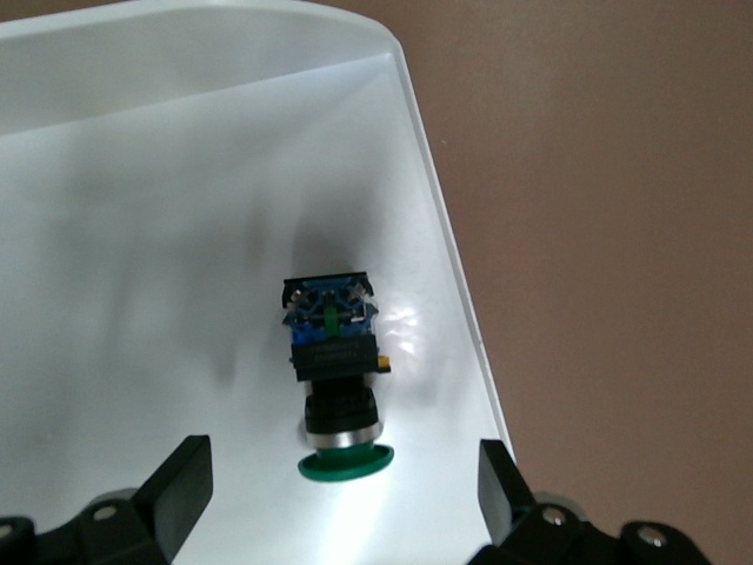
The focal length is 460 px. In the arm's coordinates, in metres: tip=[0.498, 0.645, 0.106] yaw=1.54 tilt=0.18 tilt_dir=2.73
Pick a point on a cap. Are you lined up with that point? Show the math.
Cap: pixel (346, 463)
Going straight down, the gripper lands at: (349, 436)
Offset right in the image ≈ -0.002 m
Offset up in the image ≈ -0.012 m
Image right, in the arm's axes = (cos(yaw), sin(yaw)) = (cos(1.54), sin(1.54)) = (0.031, 1.000)
Image up, in the arm's axes = (-sin(yaw), cos(yaw)) = (-1.000, 0.031)
Move = offset right × image right + offset up × image up = -0.002 × (0.031, 1.000) + (-0.012) × (-1.000, 0.031) = (0.012, -0.002) m
Target = tip + move = (0.498, 0.645) + (0.012, -0.002) = (0.510, 0.643) m
Length of the move = √(0.012² + (-0.002)²) = 0.012 m
Lined up (within 0.02 m)? 0.012 < 0.02, so yes
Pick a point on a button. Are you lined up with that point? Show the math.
Button: pixel (334, 365)
Going straight down, the gripper lands at: (349, 436)
Offset right in the image ≈ -0.006 m
Offset up in the image ≈ 0.028 m
Image right, in the arm's axes = (cos(yaw), sin(yaw)) = (cos(1.54), sin(1.54)) = (0.031, 1.000)
Image up, in the arm's axes = (-sin(yaw), cos(yaw)) = (-1.000, 0.031)
Move = offset right × image right + offset up × image up = -0.006 × (0.031, 1.000) + 0.028 × (-1.000, 0.031) = (-0.028, -0.005) m
Target = tip + move = (0.498, 0.645) + (-0.028, -0.005) = (0.470, 0.640) m
Length of the move = √((-0.028)² + (-0.005)²) = 0.028 m
Lined up (within 0.02 m)? 0.028 ≥ 0.02, so no
